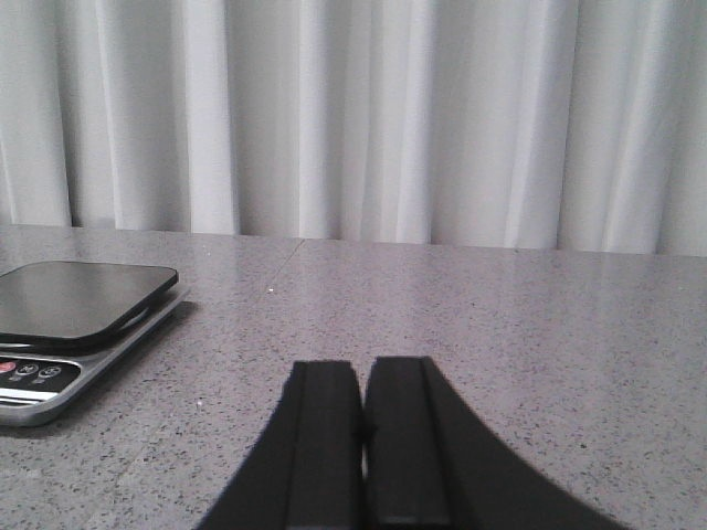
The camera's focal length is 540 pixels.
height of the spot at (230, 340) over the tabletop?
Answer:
0 mm.
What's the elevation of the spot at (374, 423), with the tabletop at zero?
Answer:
135 mm.
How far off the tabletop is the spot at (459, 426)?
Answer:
138 mm.
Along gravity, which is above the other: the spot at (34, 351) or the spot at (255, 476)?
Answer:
The spot at (255, 476).
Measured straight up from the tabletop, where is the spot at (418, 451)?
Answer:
136 mm.
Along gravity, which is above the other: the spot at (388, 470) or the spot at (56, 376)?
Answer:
The spot at (388, 470).
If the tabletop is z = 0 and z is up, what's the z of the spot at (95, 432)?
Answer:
0 mm.
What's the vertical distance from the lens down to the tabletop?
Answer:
185 mm.
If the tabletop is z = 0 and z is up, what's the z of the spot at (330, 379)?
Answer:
137 mm.
